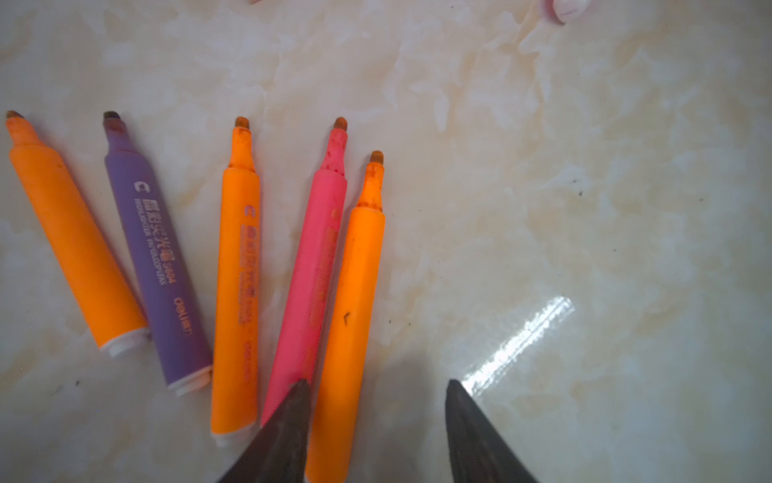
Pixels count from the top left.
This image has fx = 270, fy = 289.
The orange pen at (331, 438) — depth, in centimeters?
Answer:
Roughly 9.5 cm.
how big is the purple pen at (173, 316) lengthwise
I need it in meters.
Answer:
I make the purple pen at (173, 316) about 0.122 m.
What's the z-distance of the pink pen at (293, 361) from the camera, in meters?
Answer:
Estimated at 0.101 m.
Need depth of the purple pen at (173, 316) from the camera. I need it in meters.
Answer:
The purple pen at (173, 316) sits about 0.103 m away.
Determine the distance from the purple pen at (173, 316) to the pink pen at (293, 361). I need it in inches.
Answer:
About 1.9 in apart.
